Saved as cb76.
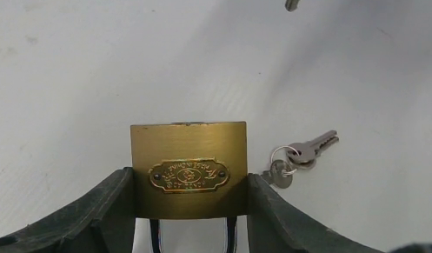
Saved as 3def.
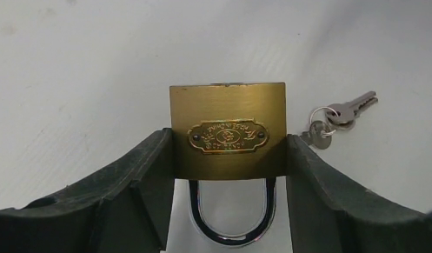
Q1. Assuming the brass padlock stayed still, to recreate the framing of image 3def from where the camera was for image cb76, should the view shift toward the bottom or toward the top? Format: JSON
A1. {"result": "toward the bottom"}

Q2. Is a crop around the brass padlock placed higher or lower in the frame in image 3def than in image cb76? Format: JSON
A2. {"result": "higher"}

